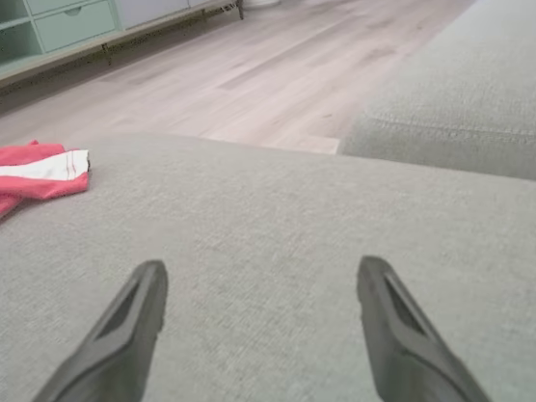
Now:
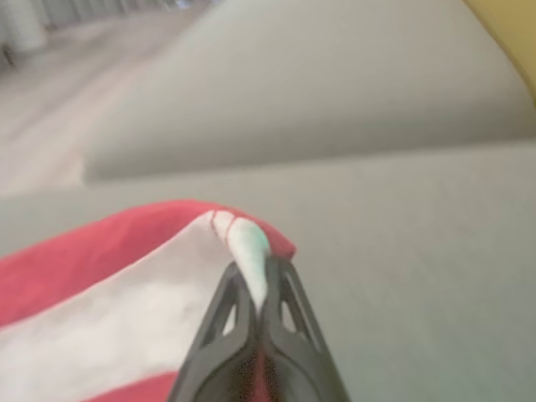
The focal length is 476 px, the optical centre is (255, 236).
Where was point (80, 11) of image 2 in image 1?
out of view
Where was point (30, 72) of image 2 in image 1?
[256, 27]
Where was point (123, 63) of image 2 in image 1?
[352, 33]
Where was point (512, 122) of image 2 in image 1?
out of view
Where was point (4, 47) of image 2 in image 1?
out of view
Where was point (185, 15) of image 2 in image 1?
out of view
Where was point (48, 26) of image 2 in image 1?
out of view
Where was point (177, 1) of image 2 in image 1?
out of view
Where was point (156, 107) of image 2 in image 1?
[464, 80]
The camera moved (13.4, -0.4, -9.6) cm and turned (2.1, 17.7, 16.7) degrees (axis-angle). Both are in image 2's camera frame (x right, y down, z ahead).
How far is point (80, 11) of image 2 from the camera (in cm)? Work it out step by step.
In image 1: out of view, so can't triangulate
Depth by eye ≈ 369.4 cm
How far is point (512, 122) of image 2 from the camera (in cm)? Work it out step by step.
In image 1: out of view, so can't triangulate
Depth by eye ≈ 49.2 cm
